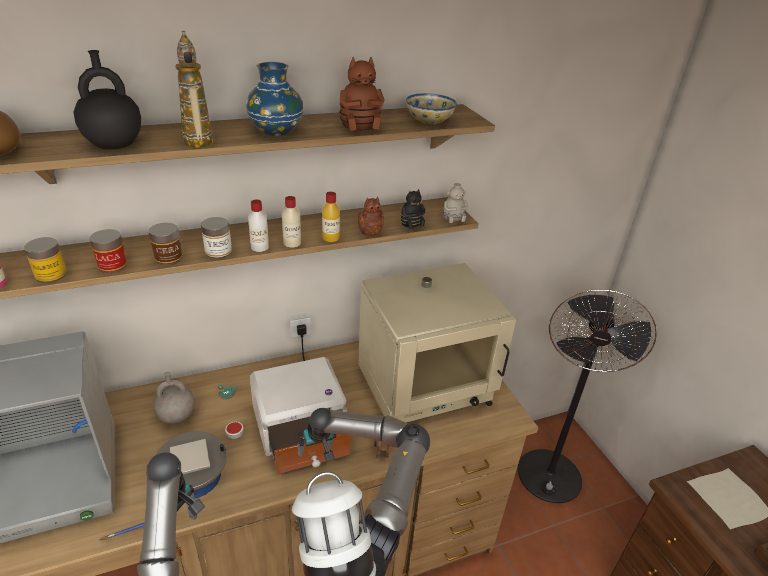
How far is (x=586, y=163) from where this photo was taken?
2311 mm

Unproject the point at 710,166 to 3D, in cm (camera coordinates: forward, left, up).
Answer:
(219.1, -126.2, 47.0)

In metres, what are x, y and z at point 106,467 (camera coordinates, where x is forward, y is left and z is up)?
(1.677, 0.821, -0.531)

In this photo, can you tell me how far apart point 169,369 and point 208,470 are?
1.807 feet

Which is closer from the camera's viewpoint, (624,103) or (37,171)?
(37,171)

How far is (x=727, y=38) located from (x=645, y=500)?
2.12 m

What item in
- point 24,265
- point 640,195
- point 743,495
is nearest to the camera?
point 24,265

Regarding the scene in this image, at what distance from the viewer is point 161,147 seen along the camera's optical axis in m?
1.49

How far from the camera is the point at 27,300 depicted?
1784 mm

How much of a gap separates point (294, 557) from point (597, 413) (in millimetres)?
1854

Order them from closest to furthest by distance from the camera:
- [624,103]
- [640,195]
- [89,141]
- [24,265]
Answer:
[89,141] → [24,265] → [624,103] → [640,195]

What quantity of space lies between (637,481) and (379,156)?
2137 mm

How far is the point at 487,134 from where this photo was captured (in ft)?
6.76

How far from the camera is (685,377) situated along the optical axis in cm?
247.3

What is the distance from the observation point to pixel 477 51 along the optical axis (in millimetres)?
1868

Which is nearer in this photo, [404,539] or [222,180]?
[222,180]

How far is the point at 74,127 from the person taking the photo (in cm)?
156.2

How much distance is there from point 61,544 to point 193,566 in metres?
0.40

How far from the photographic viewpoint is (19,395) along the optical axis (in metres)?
1.49

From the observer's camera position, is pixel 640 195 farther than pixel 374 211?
Yes

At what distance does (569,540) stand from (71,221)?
2.46 m

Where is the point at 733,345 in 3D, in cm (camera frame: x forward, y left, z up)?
(222.5, -137.2, -22.6)

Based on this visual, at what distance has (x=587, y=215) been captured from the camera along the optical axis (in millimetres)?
2481
